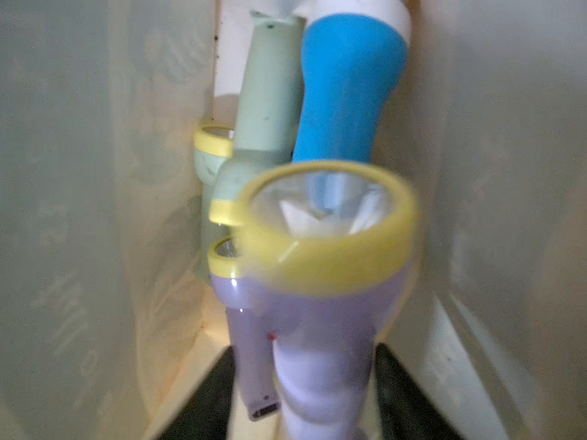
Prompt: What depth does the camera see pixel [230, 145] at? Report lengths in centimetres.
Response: 15.8 cm or so.

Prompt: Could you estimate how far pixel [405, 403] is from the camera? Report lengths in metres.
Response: It's roughly 0.069 m from the lens.

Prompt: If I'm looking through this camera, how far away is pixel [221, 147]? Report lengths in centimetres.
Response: Somewhere near 16.1 cm.

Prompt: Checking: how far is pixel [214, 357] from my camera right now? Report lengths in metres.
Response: Close to 0.243 m.

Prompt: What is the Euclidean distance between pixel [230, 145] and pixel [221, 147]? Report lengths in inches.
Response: 0.3 in or so.

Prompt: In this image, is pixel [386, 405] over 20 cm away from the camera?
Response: No.

